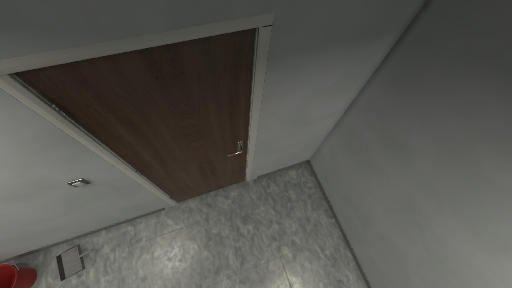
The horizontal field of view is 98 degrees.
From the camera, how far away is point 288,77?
3.758 ft

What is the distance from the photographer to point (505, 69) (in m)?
0.82

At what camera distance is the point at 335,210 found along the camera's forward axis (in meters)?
2.43

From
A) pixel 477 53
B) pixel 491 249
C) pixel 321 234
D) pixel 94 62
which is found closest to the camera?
pixel 94 62

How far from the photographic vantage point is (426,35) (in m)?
1.04

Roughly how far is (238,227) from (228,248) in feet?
0.74

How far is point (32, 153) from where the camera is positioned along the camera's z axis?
3.233 ft

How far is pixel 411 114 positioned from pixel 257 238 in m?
1.82

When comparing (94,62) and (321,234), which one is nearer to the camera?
(94,62)

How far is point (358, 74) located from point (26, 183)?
192.9 centimetres

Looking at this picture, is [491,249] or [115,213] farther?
[115,213]

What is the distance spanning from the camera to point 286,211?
2.50m

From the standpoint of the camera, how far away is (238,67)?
0.98 metres

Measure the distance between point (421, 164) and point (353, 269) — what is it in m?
1.56

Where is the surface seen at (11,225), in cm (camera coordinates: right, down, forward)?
(-165.8, 55.3, 151.9)

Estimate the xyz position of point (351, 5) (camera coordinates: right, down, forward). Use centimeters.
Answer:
(37.5, -54.4, 88.0)

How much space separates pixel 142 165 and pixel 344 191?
5.756ft

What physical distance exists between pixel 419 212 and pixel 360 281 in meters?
1.30

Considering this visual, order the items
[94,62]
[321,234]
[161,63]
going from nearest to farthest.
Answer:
[94,62] → [161,63] → [321,234]

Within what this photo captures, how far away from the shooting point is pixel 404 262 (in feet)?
5.33

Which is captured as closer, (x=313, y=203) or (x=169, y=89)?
(x=169, y=89)

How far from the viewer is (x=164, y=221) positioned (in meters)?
2.38

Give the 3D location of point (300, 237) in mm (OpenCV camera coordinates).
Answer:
(475, 998, 2392)
